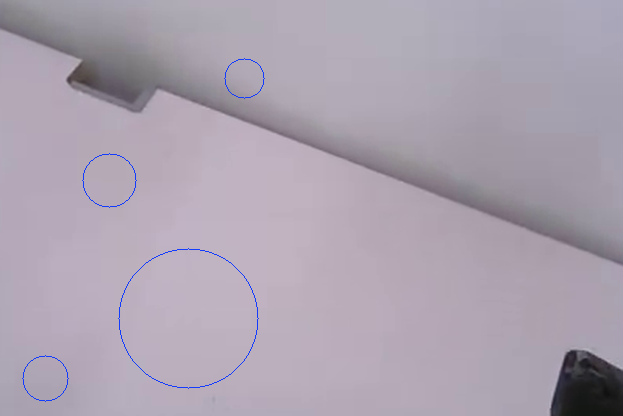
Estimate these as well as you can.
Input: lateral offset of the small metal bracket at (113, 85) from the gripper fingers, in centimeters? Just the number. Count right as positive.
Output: -11.7
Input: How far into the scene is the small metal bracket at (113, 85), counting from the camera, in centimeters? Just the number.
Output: 50.0
